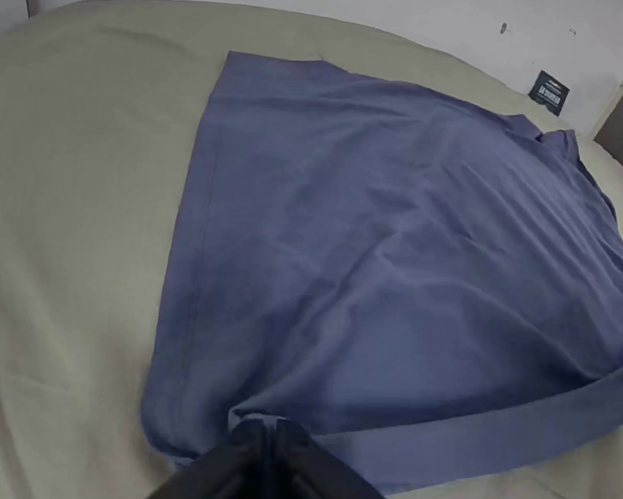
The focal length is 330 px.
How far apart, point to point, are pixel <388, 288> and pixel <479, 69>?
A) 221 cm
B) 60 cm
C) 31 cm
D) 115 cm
D) 115 cm
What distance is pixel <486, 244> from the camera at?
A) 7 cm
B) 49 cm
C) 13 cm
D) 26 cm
D) 26 cm
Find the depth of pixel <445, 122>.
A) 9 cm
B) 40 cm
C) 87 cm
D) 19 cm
B) 40 cm
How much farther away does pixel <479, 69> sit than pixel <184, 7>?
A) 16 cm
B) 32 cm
B) 32 cm
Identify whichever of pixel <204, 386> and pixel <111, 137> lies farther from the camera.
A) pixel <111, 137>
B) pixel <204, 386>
A) pixel <111, 137>
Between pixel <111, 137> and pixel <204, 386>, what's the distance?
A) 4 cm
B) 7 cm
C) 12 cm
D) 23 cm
D) 23 cm
